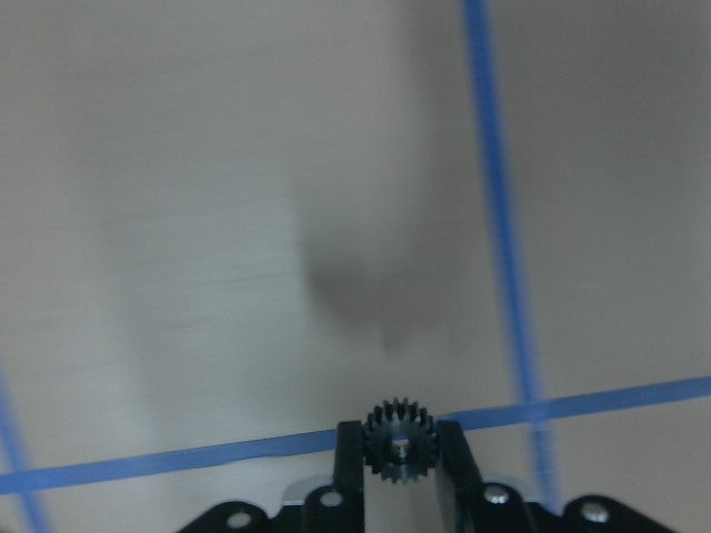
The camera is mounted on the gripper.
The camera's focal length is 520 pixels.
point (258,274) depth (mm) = 222
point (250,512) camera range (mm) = 106
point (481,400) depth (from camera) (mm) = 235
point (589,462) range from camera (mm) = 242
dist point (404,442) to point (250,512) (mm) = 57
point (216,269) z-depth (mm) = 221
